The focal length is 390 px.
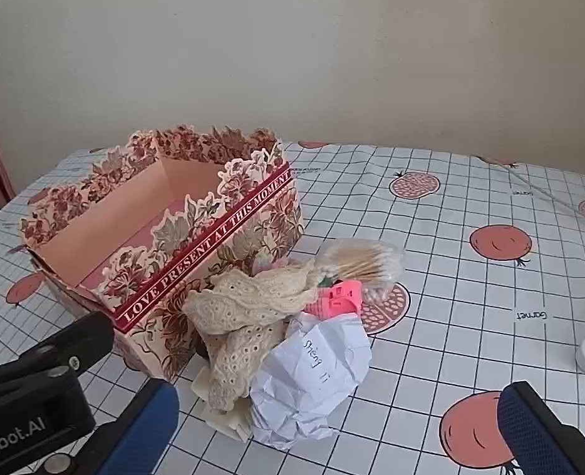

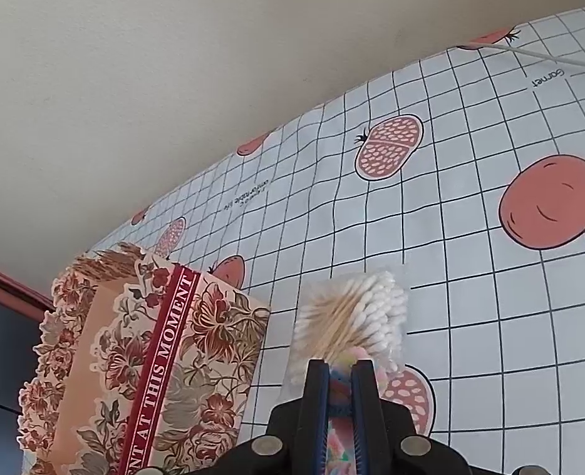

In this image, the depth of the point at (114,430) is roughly 19.8 centimetres.
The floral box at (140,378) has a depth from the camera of 21.8 centimetres.
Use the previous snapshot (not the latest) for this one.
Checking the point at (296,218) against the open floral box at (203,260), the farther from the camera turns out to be the point at (296,218).
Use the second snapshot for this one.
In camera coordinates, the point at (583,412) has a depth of 12.7 centimetres.
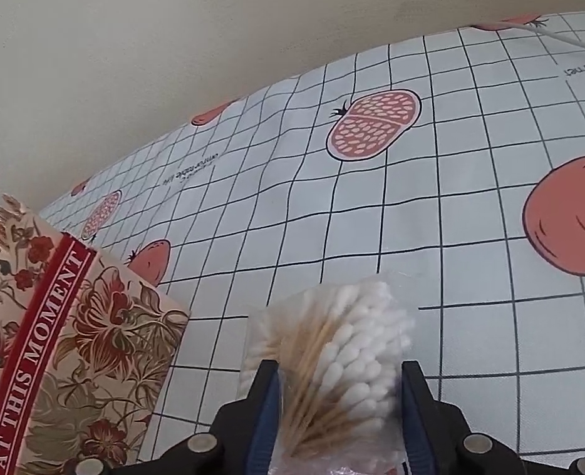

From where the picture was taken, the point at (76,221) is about 45.8 centimetres away.
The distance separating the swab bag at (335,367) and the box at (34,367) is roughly 13.8 centimetres.
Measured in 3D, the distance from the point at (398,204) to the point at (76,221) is 43.6 centimetres.
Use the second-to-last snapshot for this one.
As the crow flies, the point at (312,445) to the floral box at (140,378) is 17.7 centimetres.
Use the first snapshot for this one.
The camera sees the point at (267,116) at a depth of 71.9 centimetres.
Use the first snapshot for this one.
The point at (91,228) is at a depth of 44.4 centimetres.
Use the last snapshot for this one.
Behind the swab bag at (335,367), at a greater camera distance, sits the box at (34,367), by 2.7 centimetres.
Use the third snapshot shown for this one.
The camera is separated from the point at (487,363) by 12.1 centimetres.
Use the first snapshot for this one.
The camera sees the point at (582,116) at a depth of 45.4 centimetres.
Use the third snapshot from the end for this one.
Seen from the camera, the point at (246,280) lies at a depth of 21.4 centimetres.
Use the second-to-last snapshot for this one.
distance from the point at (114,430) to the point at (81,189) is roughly 68.3 centimetres
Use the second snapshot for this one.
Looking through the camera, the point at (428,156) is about 27.3 centimetres away.
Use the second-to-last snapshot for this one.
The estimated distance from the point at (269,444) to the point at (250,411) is 21.0 centimetres.
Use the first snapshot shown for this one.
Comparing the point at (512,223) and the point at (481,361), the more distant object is the point at (512,223).
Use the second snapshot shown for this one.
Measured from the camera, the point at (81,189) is 74.2 centimetres away.
